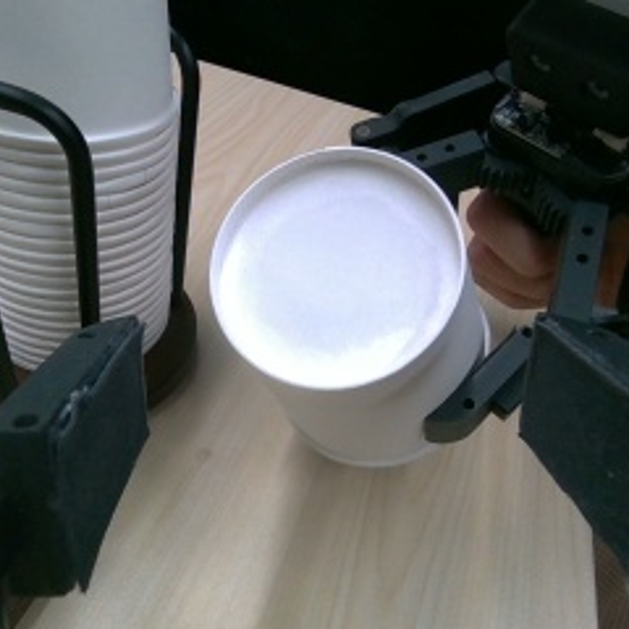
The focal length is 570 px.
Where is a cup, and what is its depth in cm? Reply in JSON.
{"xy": [342, 297], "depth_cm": 12.0}
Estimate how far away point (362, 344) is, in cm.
11.5
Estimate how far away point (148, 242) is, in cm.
20.3
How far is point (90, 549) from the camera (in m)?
0.076
